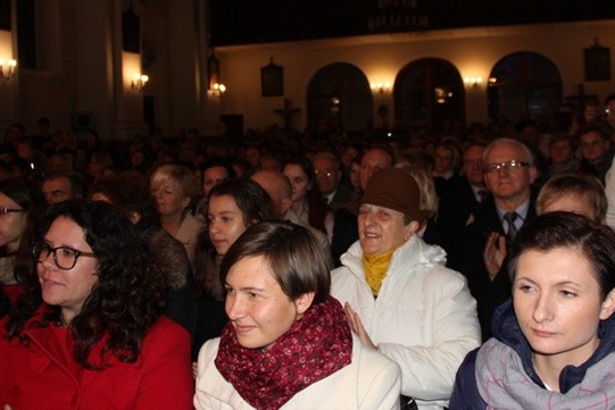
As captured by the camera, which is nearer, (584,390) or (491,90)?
(584,390)

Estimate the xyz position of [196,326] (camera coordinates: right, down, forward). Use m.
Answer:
(-0.56, 0.61, 3.77)

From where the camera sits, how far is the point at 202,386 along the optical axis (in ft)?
8.33

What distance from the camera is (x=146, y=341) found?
8.35ft

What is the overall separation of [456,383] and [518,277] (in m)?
0.42

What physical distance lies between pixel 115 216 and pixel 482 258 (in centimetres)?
237

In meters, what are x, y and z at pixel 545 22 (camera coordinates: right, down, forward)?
(6.56, -5.05, 20.08)

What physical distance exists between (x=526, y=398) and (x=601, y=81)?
71.6 feet

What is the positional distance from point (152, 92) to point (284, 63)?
16.9 ft

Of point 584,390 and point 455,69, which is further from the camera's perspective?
point 455,69

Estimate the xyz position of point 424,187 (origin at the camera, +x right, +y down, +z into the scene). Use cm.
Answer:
(66, -10, 418)

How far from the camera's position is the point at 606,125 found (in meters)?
7.39

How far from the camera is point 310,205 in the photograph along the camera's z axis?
20.1 ft

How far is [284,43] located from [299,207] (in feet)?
58.1

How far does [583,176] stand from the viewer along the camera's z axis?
11.7 feet

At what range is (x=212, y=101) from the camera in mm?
22871

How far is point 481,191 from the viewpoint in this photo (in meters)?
6.68

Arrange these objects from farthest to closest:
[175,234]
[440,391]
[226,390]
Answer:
[175,234] → [440,391] → [226,390]

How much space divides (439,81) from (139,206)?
2045 centimetres

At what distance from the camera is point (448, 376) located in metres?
2.97

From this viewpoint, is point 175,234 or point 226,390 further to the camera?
point 175,234

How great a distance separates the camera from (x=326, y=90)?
2455cm

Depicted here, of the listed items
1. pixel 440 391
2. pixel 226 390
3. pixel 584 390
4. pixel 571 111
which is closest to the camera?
pixel 584 390
